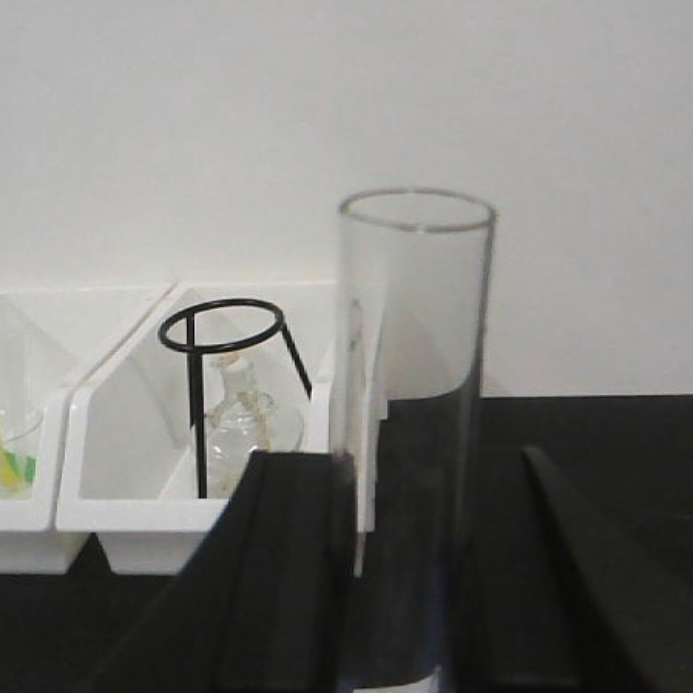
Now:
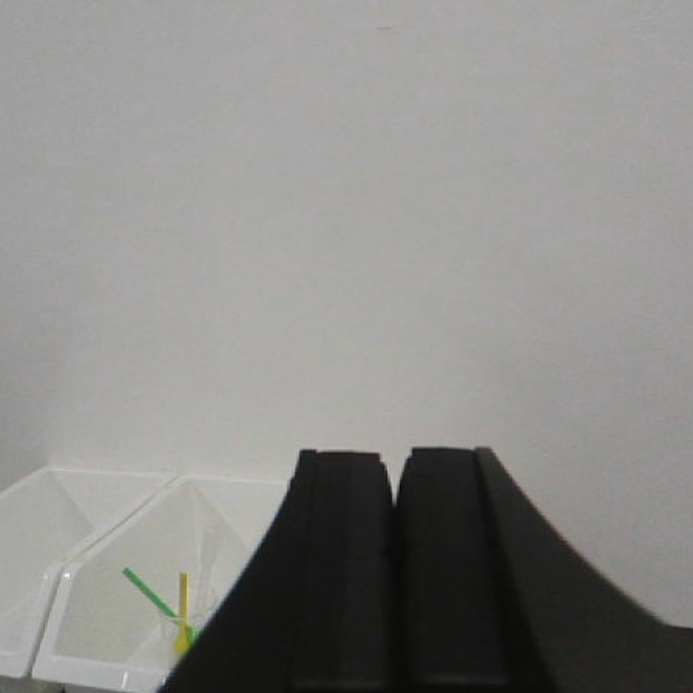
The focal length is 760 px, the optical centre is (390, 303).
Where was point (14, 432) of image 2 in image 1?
out of view
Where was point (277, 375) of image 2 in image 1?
[89, 156]
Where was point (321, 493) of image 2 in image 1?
on the gripper
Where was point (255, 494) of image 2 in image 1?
[83, 304]
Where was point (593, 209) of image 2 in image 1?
out of view
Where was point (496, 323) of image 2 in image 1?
[355, 69]
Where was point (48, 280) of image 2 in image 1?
out of view
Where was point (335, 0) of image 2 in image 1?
out of view
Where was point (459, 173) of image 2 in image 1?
out of view
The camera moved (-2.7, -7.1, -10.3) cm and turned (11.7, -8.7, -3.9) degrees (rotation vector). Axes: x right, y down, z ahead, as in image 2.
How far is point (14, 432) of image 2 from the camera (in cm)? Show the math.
In image 1: out of view, so can't triangulate
Estimated depth ≈ 82.3 cm
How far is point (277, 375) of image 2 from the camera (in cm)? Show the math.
In image 1: (89, 156)
Lens distortion: small
Without the rotation = (89, 156) rotated by (-11.7, 8.7, 3.9) degrees = (225, 301)
Parallax in y = 301 − 375 = -74 px
Pixels from centre = 301 − 303 = -2 px
Depth = (focal length × move down − pixels from centre × move ahead) / parallax = (760 × (-7.1) − (-2) × (-10.3)) / (-74) = (-5396 − 20.6) / (-74) = -5416.6 / (-74) = 73.2 cm
